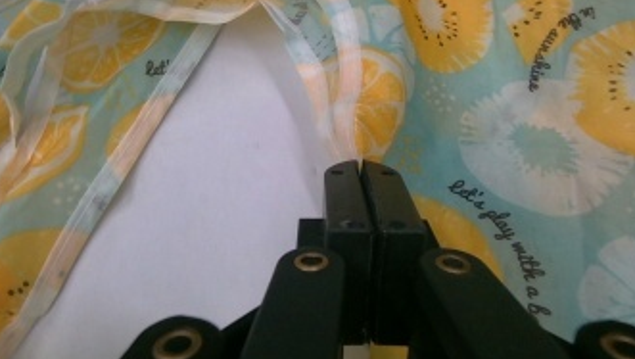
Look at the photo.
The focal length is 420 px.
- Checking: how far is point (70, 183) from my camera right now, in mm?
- 125 mm
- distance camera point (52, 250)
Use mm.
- 113 mm
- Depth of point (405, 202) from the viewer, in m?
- 0.081 m
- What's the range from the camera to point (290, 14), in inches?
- 5.6 in
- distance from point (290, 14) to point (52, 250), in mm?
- 104 mm
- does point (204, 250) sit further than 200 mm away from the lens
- no
